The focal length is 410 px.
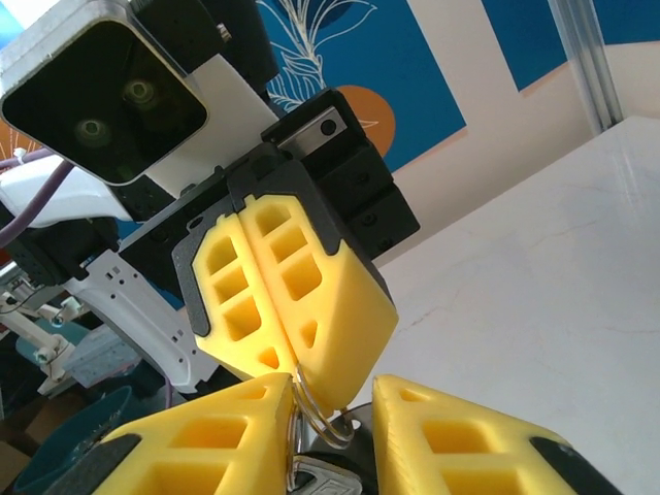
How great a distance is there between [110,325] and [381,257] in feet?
1.713

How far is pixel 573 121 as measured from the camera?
0.768 m

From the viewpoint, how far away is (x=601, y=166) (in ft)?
2.102

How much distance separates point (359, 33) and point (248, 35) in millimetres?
559

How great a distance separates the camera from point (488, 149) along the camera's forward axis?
0.773 meters

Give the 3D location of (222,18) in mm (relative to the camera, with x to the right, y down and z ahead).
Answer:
(-46, -99, 174)

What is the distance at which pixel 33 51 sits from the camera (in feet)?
0.325

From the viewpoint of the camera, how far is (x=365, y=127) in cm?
73.4

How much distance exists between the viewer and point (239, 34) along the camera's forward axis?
18.3cm

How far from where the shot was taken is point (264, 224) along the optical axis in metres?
0.126

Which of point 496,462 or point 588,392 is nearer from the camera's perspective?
point 496,462

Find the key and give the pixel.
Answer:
[310,477]

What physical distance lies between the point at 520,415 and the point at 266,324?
14.82 inches

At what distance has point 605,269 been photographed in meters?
0.481

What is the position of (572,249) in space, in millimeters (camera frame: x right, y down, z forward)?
(327, 2, 536)

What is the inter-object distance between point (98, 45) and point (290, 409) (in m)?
0.101

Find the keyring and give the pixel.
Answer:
(311, 416)

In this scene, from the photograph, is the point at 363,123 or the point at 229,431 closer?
the point at 229,431

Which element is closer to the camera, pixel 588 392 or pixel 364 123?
pixel 588 392
